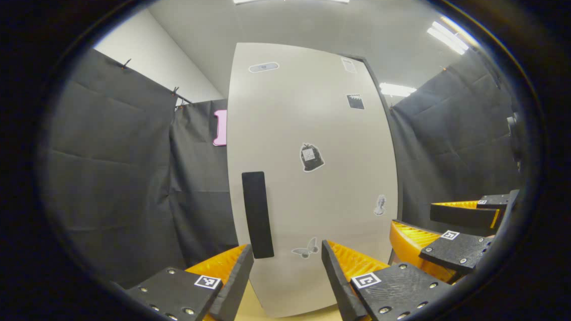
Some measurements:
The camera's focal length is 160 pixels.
depth of the point at (215, 107)
[A] 12.9 inches [B] 24.5 inches [C] 6.7 inches [D] 46.7 inches
[D]
does the point at (210, 231) sit further than 70 inches away from the lens
[A] Yes [B] No
[B]
Depth to the point at (410, 157), please.
[A] 40.8 inches [B] 83.2 inches [C] 20.0 inches
[A]
Estimate how far from the lens the point at (215, 210) is.
[A] 36.5 inches [B] 21.4 inches [C] 7.3 inches [D] 12.5 inches
[A]
hey which is further back, the point at (214, 67) or the point at (212, 240)
[A] the point at (214, 67) [B] the point at (212, 240)
[A]
If I'm looking through this camera, how far away is the point at (228, 220)?
[A] 60.0 inches [B] 36.4 inches [C] 162.8 inches [D] 98.8 inches
[B]
